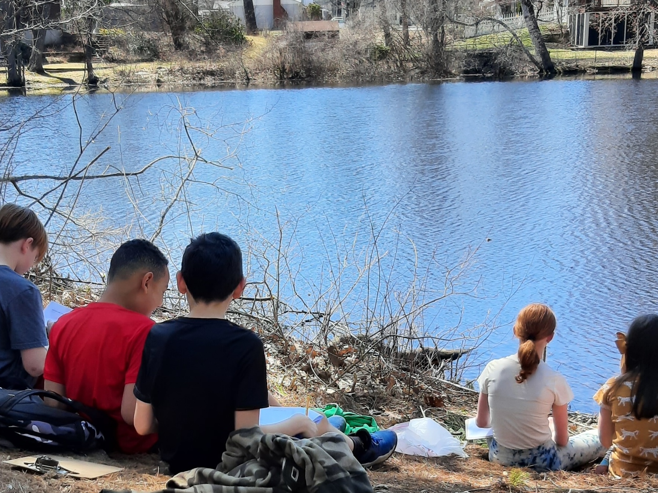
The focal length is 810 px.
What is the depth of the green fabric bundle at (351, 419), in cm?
413.3
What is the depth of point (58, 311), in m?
4.54
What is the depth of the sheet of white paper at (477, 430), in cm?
452.3
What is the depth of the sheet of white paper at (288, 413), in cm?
360.7
